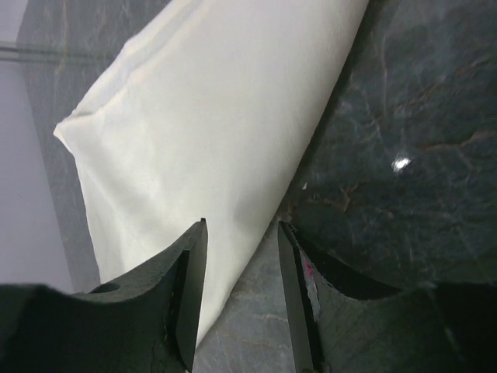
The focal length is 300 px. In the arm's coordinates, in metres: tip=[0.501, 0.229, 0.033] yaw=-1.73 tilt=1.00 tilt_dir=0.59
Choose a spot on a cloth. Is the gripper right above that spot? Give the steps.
Cloth: at (196, 126)
Going straight down, the gripper lands at: (266, 222)
Gap right in the picture ≈ -0.055 m
Gap up in the picture ≈ 0.050 m
Picture right, in the arm's axes = (cos(yaw), sin(yaw)) = (cos(-1.73), sin(-1.73)) = (-0.159, -0.987)
Picture up, in the arm's axes = (-sin(yaw), cos(yaw)) = (0.987, -0.159)
Move = gap right * picture right + gap up * picture up = -0.055 * (-0.159, -0.987) + 0.050 * (0.987, -0.159) = (0.058, 0.046) m
Target = tip + move = (0.501, 0.229) + (0.058, 0.046) = (0.559, 0.275) m
Distance to move = sqrt(0.058^2 + 0.046^2) = 0.074 m
Lined up (within 0.02 m)? 0.074 >= 0.02, so no
